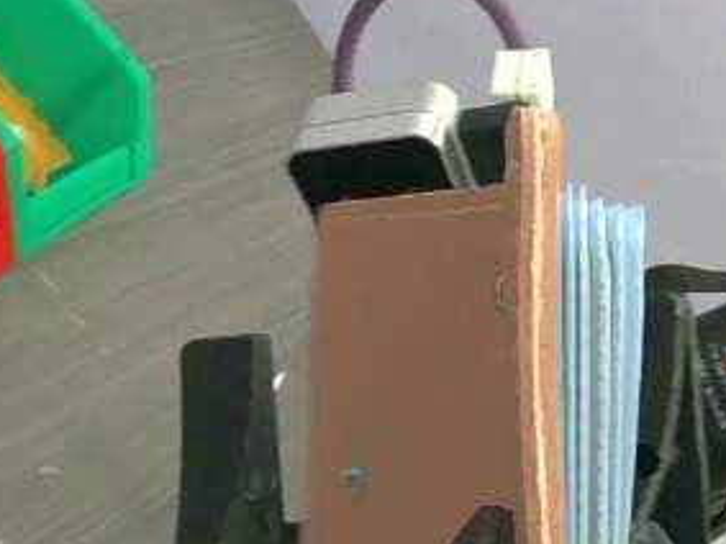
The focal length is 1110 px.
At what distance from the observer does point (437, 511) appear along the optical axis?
7.16 inches

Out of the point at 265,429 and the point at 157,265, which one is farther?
the point at 157,265

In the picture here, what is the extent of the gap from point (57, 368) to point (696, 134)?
0.49 m

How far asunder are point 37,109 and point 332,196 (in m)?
0.45

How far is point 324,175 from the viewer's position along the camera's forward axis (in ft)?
0.94

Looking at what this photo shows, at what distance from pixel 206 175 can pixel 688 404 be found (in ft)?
1.87

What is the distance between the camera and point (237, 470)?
272mm

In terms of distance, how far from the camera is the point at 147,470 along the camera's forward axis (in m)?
0.63

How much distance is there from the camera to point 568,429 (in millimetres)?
112

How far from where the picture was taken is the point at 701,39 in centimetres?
81.1

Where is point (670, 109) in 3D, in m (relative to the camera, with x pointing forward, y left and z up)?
(0.838, -0.236, 0.126)

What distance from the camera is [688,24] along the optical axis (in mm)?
814

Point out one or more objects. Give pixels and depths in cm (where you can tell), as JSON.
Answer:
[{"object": "holder", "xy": [427, 386]}, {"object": "blue sleeves", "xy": [599, 411], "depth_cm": 11.3}]

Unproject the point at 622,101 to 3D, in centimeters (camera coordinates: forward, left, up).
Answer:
(85.7, -20.2, 13.3)

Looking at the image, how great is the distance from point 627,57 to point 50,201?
0.44m

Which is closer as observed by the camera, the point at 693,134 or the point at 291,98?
the point at 693,134

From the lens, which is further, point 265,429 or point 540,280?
point 265,429

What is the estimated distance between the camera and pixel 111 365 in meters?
0.65
